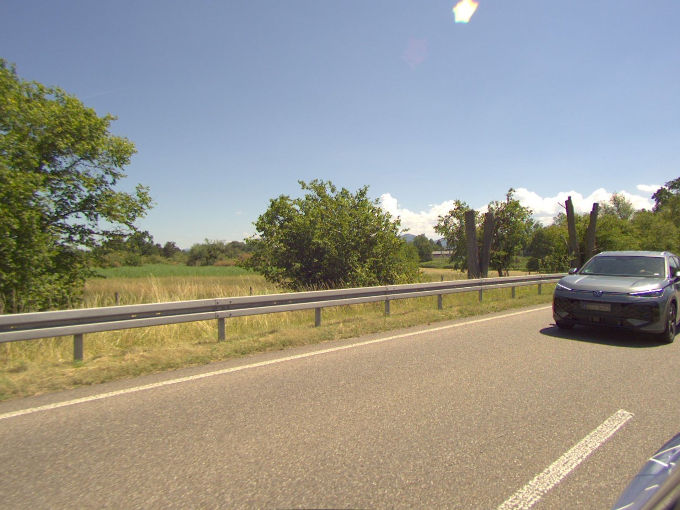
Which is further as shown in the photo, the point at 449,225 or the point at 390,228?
the point at 449,225

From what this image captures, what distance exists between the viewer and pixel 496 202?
43.3 metres

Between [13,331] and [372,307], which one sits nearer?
[13,331]

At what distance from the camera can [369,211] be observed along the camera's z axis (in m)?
14.2

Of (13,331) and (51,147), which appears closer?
(13,331)

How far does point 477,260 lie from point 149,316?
852 inches

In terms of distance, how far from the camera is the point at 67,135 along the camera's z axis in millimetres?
9018

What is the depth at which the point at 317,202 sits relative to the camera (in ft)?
49.3

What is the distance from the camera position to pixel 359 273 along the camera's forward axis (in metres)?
14.1

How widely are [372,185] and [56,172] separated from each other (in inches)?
385

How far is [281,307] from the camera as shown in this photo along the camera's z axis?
7296mm

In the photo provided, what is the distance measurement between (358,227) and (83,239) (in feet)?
29.7

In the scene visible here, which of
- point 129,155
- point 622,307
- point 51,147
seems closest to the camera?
point 622,307

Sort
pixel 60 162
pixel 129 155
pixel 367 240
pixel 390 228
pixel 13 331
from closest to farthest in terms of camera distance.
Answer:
pixel 13 331
pixel 129 155
pixel 60 162
pixel 367 240
pixel 390 228

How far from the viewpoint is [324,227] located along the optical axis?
13875mm

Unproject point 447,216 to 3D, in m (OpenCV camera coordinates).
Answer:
(11.32, -3.94, 44.80)

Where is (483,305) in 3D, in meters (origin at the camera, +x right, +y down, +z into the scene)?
(3.68, 1.26, 11.01)

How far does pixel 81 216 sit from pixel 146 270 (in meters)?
74.7

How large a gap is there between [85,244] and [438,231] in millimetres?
40174

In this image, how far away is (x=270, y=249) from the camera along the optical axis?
12901 mm

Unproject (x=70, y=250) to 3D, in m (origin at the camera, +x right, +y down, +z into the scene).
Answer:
(-6.69, -0.10, 10.24)

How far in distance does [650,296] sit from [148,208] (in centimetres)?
1093

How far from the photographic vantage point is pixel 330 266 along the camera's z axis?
13.9 metres
